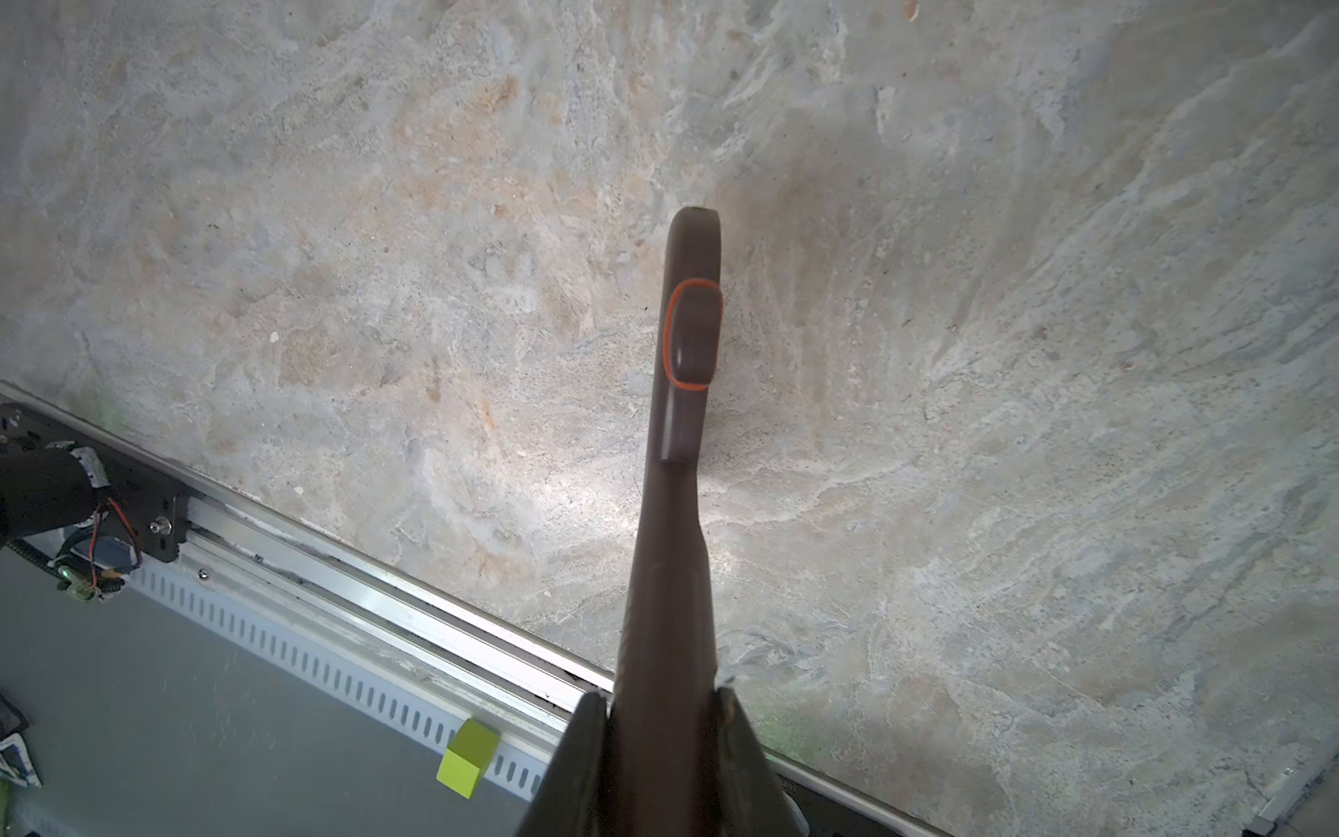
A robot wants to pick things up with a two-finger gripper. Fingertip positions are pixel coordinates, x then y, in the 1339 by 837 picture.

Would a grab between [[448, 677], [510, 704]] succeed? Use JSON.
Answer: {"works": false, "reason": "misses"}

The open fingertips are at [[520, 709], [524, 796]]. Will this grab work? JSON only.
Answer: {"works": false, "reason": "misses"}

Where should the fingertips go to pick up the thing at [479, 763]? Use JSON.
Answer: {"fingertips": [[450, 727], [508, 763]]}

